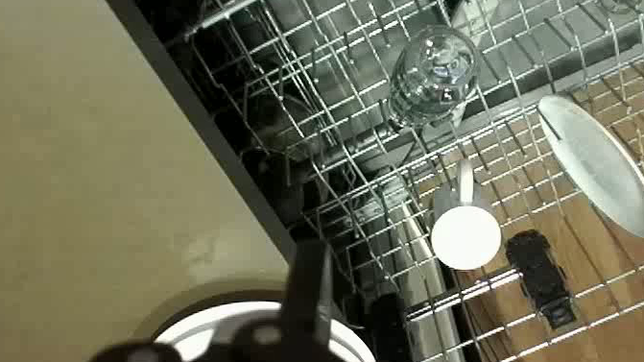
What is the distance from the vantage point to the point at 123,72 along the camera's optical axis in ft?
1.545

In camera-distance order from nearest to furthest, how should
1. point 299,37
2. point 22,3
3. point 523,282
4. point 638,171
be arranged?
point 22,3 < point 638,171 < point 299,37 < point 523,282

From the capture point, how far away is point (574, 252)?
1.740 metres

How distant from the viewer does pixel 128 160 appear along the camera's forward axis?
0.500 meters

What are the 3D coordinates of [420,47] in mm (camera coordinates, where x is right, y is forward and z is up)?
(108, 761, 145)

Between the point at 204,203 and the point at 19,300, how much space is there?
0.529ft

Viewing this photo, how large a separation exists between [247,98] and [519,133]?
1.101ft

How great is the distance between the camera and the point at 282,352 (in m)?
0.111

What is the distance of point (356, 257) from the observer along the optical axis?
3.158 ft

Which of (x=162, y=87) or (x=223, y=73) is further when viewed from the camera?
(x=223, y=73)

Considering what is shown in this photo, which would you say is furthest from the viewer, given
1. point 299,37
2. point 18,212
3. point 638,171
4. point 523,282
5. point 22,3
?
point 523,282

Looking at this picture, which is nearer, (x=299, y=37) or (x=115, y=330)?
(x=115, y=330)

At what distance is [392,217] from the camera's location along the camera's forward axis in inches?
36.92

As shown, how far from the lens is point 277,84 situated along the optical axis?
2.657ft

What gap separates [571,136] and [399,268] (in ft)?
1.037

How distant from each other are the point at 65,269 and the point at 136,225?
6.5 centimetres

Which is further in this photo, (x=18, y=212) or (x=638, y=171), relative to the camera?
(x=638, y=171)

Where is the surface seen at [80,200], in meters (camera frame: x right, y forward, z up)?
(-0.168, 0.513, -0.014)

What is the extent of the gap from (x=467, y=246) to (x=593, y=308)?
121.1 centimetres

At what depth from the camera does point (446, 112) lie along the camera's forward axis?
2.701 feet

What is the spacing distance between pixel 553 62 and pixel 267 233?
1.504 ft

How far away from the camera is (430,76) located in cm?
79.4

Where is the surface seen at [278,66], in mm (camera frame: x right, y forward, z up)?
(-47, 802, 128)
